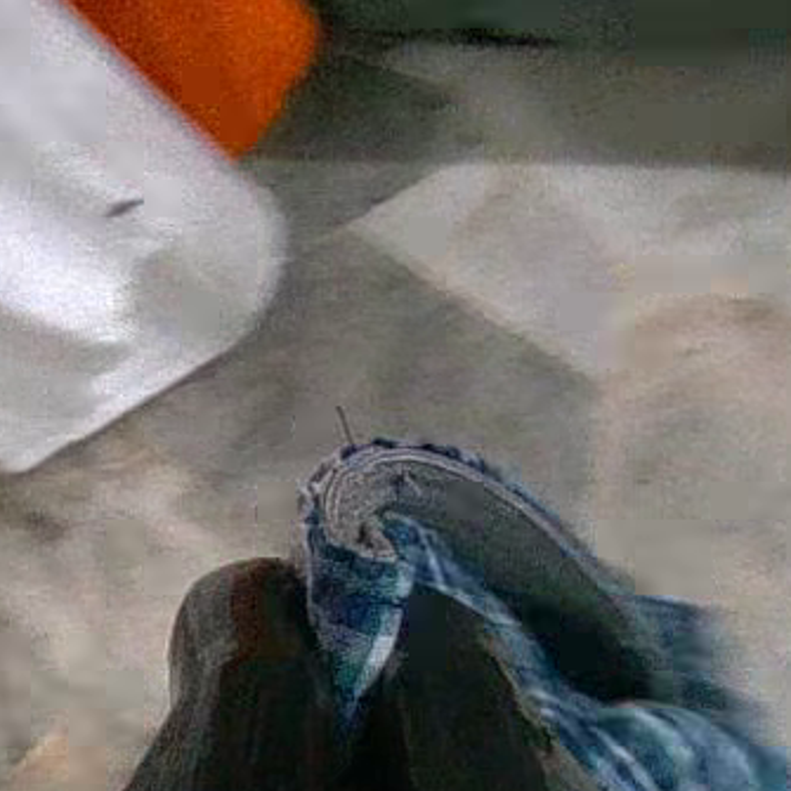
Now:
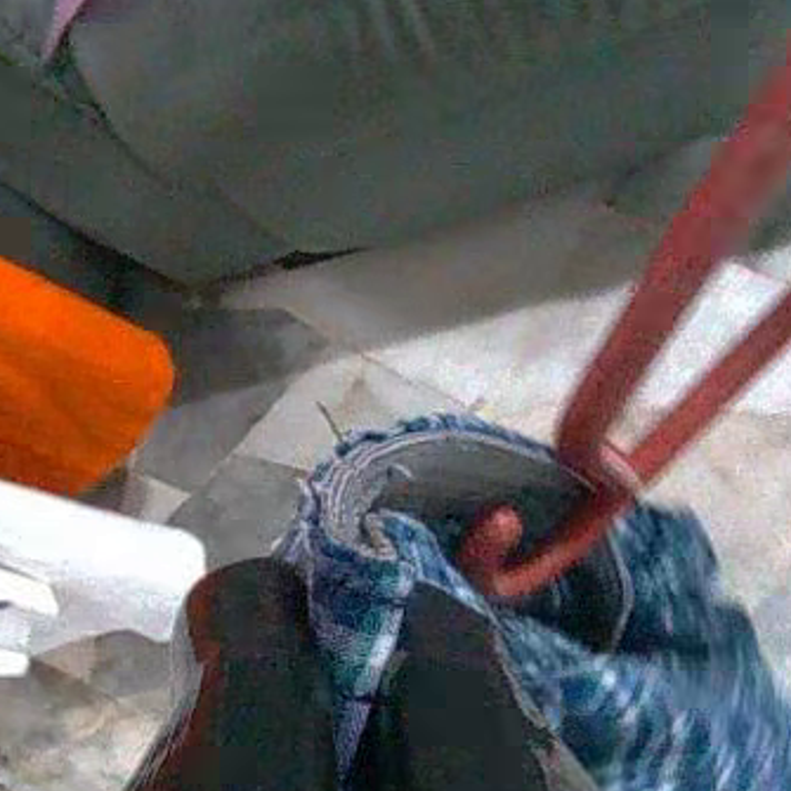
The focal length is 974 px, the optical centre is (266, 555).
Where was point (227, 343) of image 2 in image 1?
[375, 107]
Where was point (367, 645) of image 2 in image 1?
moved
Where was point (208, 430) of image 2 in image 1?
[326, 196]
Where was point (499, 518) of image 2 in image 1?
moved
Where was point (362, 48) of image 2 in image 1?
out of view
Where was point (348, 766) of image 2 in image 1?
on the gripper
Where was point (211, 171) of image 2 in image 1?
out of view
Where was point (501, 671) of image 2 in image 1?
on the gripper
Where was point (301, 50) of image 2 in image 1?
out of view
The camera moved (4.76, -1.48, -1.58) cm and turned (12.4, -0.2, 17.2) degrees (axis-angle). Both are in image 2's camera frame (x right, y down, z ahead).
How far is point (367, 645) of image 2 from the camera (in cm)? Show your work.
In image 1: it moved, so can't triangulate
Estimated depth ≈ 7.5 cm
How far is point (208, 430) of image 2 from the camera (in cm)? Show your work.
In image 1: (326, 196)
Lens distortion: small
With the camera's turn undone = (326, 196) rotated by (-12.4, 0.2, -17.2) degrees = (253, 416)
Shift in x = 253 - 208 = 45 px
Pixels from centre = 253 - 266 = -13 px
Depth = (focal length × move right - pixels from centre × move ahead) / shift = (974 × 4.76 - (-13) × (-1.58)) / 45 = (4636.24 - 20.54) / 45 = 4615.7 / 45 = 102.6 cm
